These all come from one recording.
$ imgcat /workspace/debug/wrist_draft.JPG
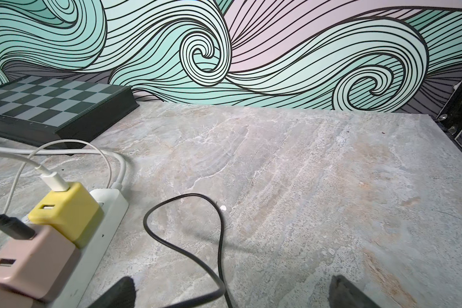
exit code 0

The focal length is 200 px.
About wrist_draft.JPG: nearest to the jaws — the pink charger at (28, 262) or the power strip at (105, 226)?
the pink charger

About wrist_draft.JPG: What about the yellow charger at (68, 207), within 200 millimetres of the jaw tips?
yes

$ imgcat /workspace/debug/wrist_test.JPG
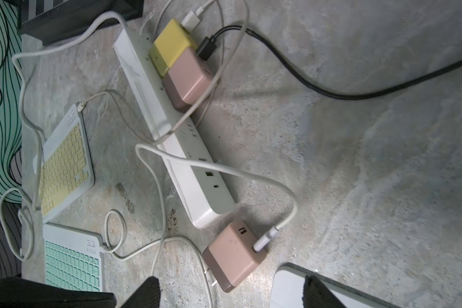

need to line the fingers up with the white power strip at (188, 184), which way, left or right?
left

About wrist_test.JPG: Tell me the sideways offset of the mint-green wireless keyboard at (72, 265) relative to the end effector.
303 millimetres left

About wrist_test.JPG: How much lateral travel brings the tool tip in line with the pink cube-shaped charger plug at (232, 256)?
3 millimetres right

